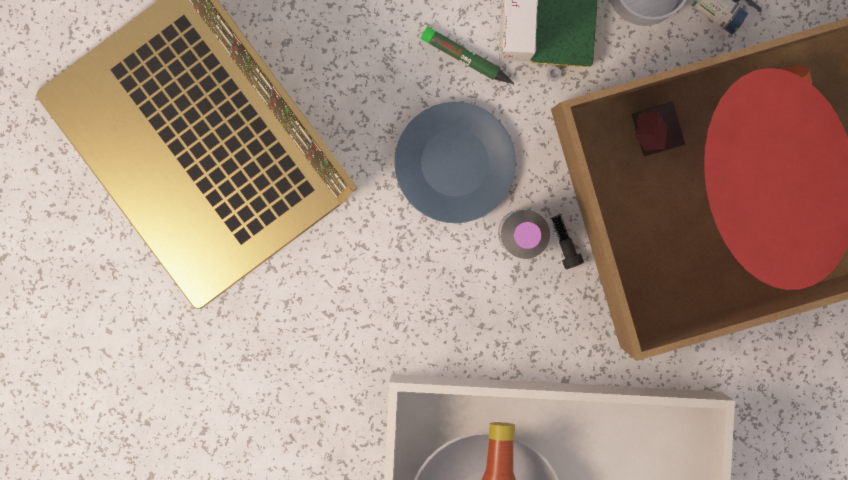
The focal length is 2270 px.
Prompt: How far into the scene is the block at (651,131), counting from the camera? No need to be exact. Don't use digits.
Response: two hundred sixty-four centimetres

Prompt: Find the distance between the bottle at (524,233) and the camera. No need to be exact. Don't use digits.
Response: two hundred fifty-six centimetres

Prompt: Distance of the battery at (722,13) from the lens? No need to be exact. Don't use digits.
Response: two hundred seventy centimetres

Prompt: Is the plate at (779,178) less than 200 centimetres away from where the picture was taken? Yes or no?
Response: no

